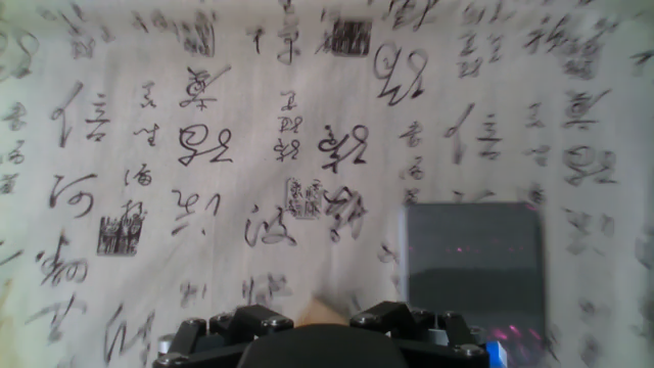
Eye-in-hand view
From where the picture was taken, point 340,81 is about 37 centimetres away.
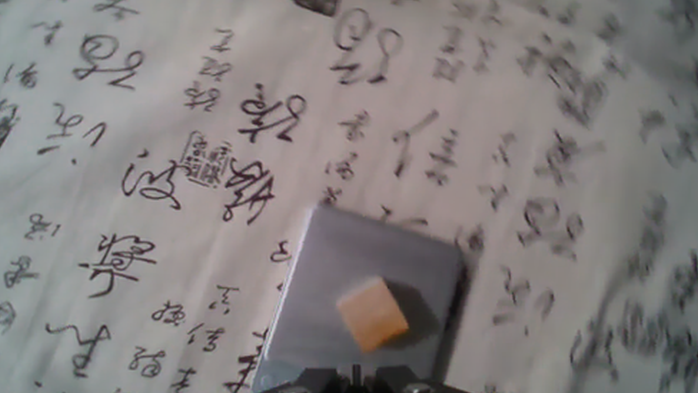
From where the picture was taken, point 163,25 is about 42 centimetres away.
